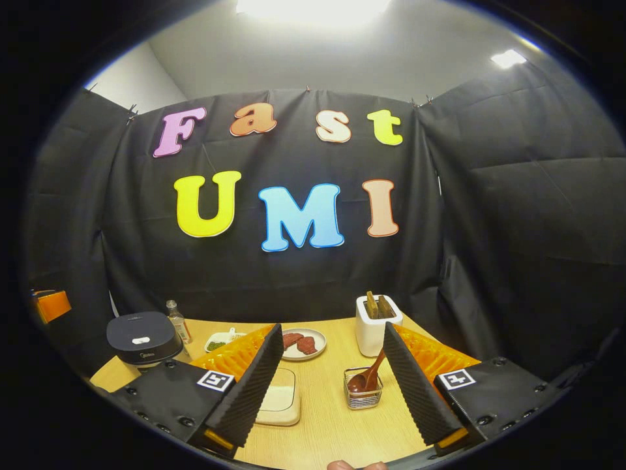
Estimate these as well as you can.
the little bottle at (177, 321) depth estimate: 21.8 in
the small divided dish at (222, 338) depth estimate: 25.7 in
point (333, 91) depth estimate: 39.1 in
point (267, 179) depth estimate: 34.9 in
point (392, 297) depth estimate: 39.9 in
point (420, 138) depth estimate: 42.0 in
